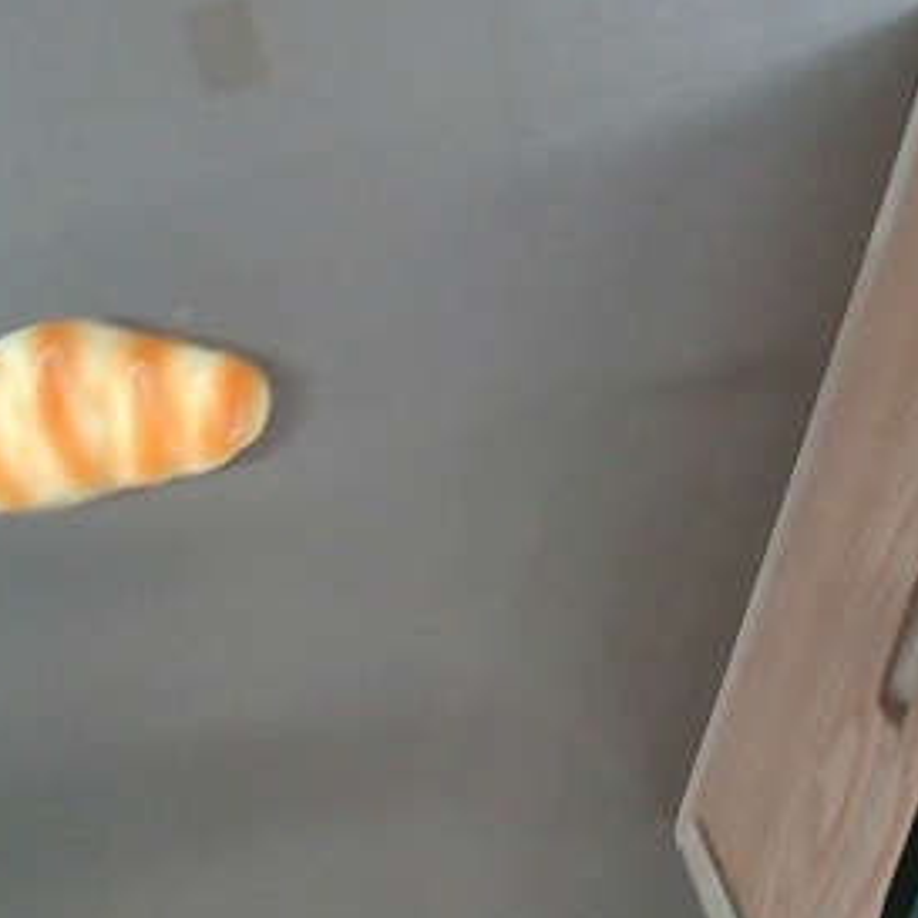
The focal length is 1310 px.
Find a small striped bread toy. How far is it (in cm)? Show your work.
Location: (65, 415)
Edges: (41, 323), (85, 499)
Size in pixels = sqrt((85 - 41)**2 + (499 - 323)**2) = 181 px
Real size ~ 6.1 cm
Distance = focal length * real size / size in pixels = 1310 * 6.1 / 181 = 44.1 cm
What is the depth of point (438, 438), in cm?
48.0
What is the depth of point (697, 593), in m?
0.501
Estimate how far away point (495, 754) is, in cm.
50.7
